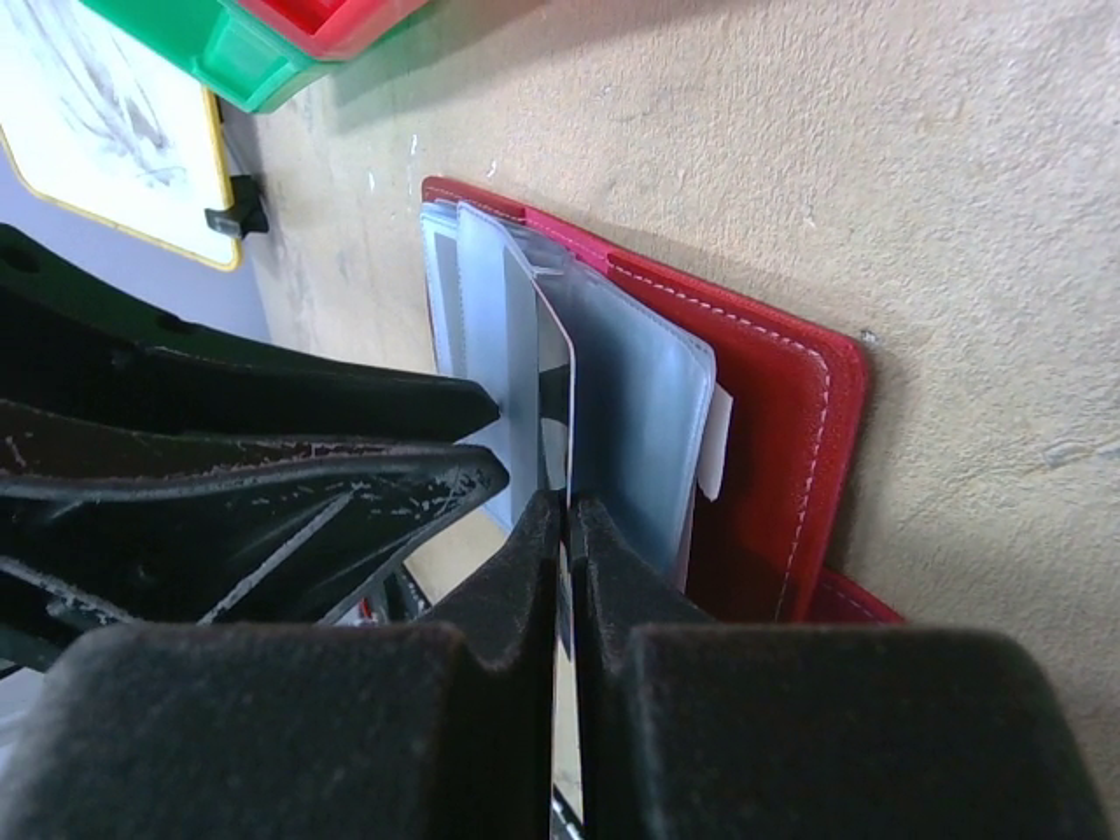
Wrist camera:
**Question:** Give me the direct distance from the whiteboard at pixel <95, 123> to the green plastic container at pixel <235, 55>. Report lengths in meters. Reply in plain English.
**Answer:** Somewhere around 0.328 m.

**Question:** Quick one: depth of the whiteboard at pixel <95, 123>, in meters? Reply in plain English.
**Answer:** Somewhere near 0.459 m.

